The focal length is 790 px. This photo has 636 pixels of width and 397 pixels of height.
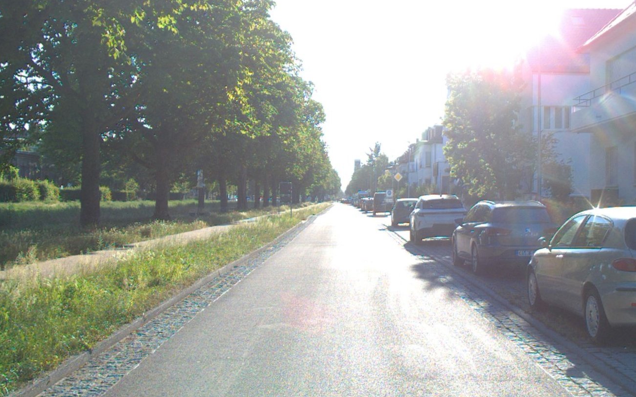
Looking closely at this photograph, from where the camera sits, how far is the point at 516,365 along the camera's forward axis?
23.8 ft

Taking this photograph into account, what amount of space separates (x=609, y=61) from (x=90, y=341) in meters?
25.5

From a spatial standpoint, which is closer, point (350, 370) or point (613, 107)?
point (350, 370)

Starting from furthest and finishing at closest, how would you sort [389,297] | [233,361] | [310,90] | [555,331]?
[310,90], [389,297], [555,331], [233,361]

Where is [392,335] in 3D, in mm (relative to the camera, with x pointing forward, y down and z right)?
(8555, 1419, 814)

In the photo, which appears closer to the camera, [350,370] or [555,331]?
[350,370]

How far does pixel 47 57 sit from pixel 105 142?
22.8 ft

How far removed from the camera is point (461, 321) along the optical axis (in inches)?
377

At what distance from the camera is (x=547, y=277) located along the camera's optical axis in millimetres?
10510

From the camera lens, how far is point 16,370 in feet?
21.0

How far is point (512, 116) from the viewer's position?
40.8m

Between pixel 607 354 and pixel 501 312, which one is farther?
pixel 501 312

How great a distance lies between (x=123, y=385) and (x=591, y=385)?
3.86 metres

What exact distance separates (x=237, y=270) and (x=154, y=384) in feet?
31.8

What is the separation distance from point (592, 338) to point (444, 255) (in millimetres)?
12431

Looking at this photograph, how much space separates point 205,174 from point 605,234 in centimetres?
4498

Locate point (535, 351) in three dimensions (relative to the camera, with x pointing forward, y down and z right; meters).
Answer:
(7.89, 1.48, 2.20)

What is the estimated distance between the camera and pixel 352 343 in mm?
8155

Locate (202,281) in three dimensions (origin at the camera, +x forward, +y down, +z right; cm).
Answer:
(1361, 136, -196)

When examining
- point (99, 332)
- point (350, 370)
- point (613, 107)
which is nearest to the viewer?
point (350, 370)

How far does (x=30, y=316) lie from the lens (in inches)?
324

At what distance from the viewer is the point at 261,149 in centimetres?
5412

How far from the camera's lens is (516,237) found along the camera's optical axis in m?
14.7
